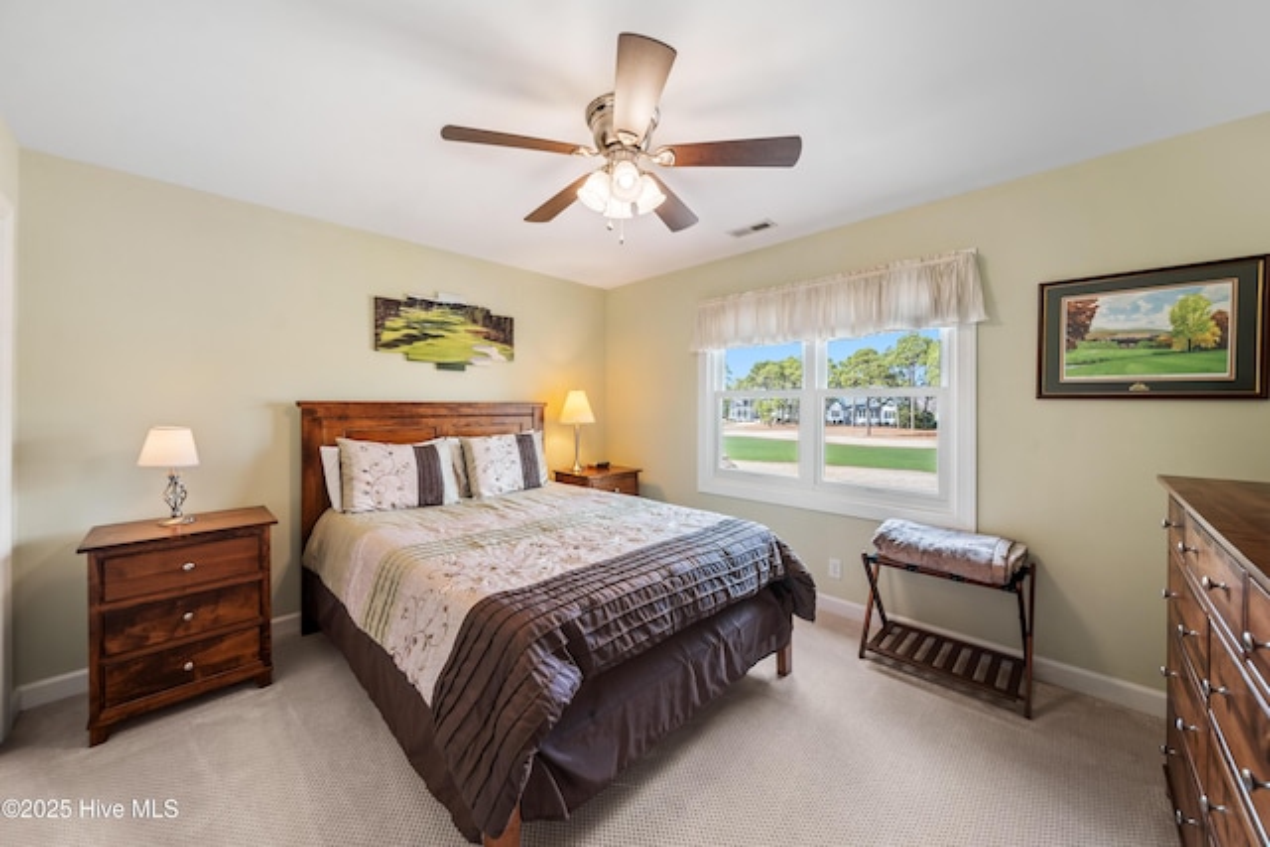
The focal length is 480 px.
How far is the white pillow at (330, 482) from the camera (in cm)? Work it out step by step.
Opposite edges: (330, 445), (334, 509)
Physical size ≈ 37.6 cm
Size in the image = √((334 − 330)² + (509 − 445)²) = 64 px
Depth = focal length × physical size / size in the image = 480 × 37.6 / 64 = 282.0 cm
